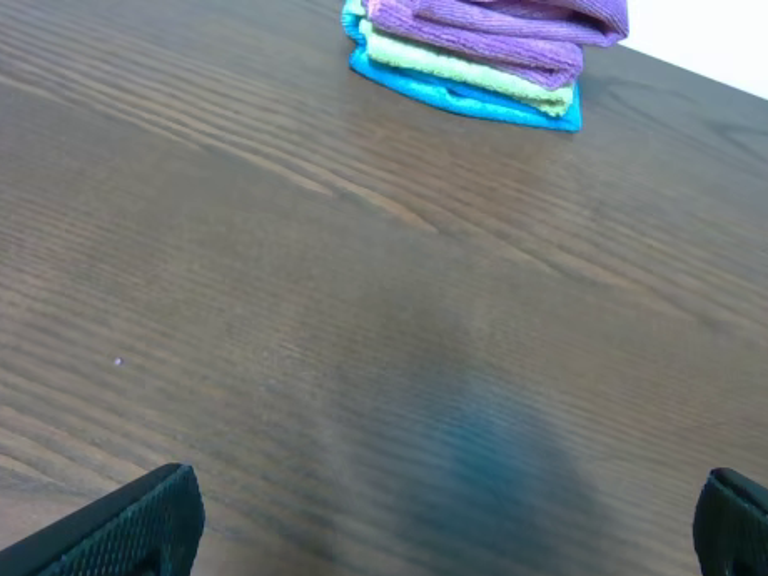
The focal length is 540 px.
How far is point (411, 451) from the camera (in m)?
0.223
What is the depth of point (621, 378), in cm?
27.4
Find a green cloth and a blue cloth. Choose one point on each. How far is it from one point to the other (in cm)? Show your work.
Green cloth: at (393, 50), depth ≈ 35.7 cm
Blue cloth: at (456, 97), depth ≈ 37.9 cm
Difference in the image plane ≈ 4.8 cm
Depth difference = 37.9 - 35.7 = 2.2 cm
Distance = sqrt(difference in the image plane^2 + depth difference^2) = sqrt(4.8^2 + 2.2^2) = 5.3 cm
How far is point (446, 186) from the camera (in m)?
0.334
